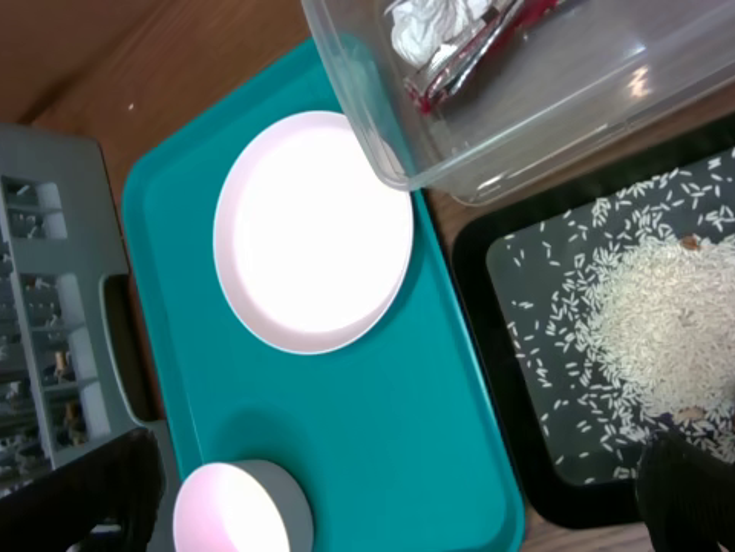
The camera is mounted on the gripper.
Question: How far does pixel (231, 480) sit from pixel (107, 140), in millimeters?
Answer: ~384 millimeters

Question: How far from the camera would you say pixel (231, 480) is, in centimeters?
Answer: Roughly 42.4 centimeters from the viewpoint.

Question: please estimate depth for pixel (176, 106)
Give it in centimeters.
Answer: I'd say 50.0 centimeters.

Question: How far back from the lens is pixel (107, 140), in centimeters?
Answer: 55.5 centimeters or so.

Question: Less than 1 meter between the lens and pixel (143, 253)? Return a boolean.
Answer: True

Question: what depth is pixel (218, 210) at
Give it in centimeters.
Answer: The camera is 43.2 centimeters from pixel (218, 210).

